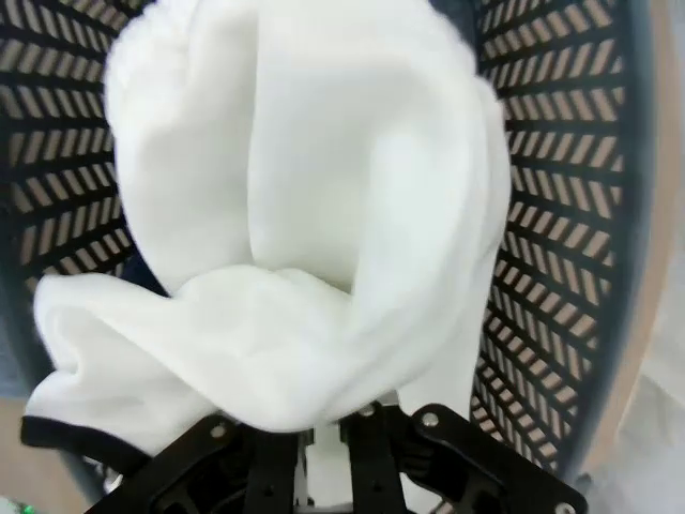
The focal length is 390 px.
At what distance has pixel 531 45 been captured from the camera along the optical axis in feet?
0.47

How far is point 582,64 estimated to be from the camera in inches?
4.49

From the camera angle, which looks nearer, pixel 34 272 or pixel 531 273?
pixel 34 272

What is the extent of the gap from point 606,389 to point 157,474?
15.8cm

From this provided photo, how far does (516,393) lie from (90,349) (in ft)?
0.67

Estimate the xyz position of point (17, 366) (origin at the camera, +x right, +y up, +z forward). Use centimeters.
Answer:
(-11.5, -3.6, 10.0)

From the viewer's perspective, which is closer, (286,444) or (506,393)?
(286,444)

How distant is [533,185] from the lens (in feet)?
0.54

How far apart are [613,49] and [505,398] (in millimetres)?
190

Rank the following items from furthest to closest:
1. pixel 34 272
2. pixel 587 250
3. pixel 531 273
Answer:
pixel 531 273 → pixel 587 250 → pixel 34 272

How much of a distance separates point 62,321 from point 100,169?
94 mm

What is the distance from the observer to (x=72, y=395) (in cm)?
9.5

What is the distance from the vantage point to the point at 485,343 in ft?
0.76

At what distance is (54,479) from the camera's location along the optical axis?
0.28 meters

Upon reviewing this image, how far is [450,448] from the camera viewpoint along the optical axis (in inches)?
3.36

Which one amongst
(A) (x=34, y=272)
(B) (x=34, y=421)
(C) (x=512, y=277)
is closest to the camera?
(B) (x=34, y=421)

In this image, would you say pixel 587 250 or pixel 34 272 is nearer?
pixel 34 272

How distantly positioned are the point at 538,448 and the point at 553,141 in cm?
15.0

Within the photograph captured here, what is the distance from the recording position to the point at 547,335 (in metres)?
0.16

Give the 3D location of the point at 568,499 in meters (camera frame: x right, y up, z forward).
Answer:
(0.050, -0.051, 0.064)

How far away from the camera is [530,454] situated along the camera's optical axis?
0.18 meters

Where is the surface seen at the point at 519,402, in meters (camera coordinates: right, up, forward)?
(0.098, -0.075, 0.190)

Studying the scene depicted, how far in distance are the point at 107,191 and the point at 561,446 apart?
252 mm
